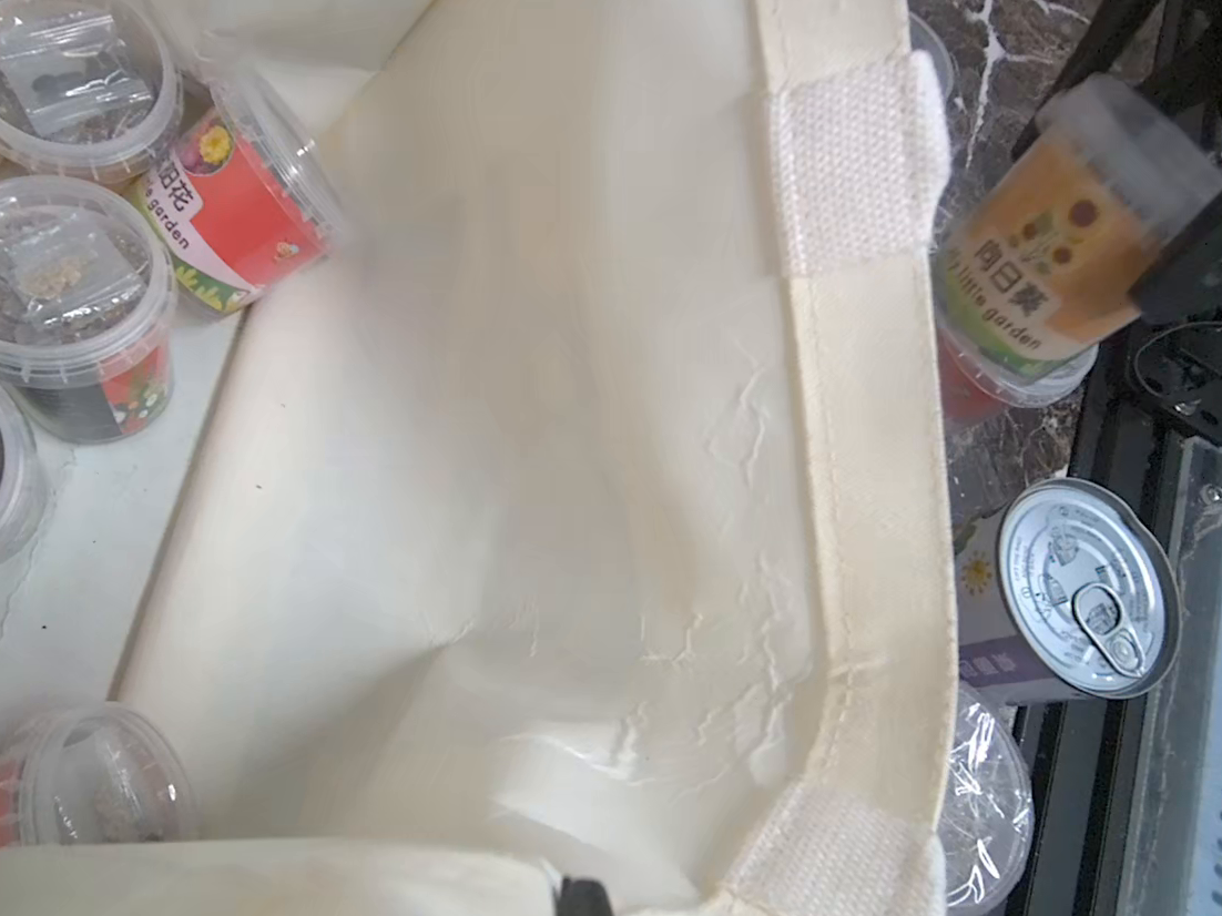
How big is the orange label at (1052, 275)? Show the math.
True span ≈ 5.2 cm
Edges: (981, 204), (1110, 333)
Span in pixels = √((1110 - 981)² + (333 - 204)²) = 182 px
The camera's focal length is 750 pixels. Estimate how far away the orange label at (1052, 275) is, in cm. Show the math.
Depth = focal length × true span / span in pixels = 750 × 5.2 / 182 = 21.4 cm
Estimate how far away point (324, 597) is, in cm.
27.9
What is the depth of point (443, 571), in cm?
27.4
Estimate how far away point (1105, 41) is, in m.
0.22
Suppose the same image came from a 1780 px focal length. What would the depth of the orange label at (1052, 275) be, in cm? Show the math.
Depth = focal length × true span / span in pixels = 1780 × 5.2 / 182 = 50.9 cm
